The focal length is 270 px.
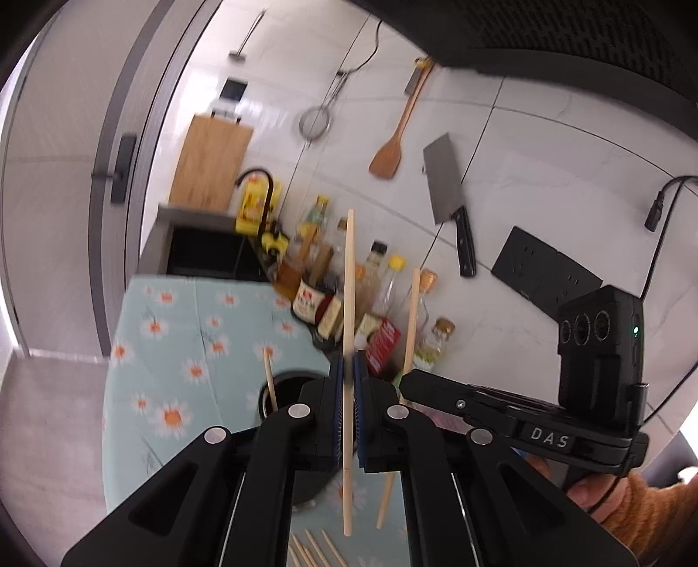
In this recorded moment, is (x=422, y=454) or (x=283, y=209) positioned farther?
(x=283, y=209)

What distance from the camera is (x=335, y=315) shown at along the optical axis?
0.541 m

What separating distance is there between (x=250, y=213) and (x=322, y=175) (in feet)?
1.120

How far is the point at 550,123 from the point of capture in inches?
11.62

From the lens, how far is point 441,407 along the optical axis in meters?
0.143

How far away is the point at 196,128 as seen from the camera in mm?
733

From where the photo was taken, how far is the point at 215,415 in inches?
13.00

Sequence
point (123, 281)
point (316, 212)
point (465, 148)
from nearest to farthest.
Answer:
point (465, 148) → point (316, 212) → point (123, 281)

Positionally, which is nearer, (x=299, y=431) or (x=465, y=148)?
(x=299, y=431)

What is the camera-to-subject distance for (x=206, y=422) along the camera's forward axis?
0.314 m

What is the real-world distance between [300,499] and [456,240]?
458mm

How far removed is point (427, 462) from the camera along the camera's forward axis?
0.058 meters

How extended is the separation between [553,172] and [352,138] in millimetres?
606

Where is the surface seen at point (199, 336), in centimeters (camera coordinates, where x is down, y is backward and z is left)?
(8.5, -45.3, 28.9)

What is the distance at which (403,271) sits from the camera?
0.556 meters

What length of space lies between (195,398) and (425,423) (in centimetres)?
38.9

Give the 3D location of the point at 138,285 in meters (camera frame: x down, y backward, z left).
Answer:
(-0.015, -0.478, 0.490)

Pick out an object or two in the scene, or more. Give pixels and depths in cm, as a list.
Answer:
- chopstick [348,305]: 13.3 cm
- wall tiles [545,153]: 31.3 cm
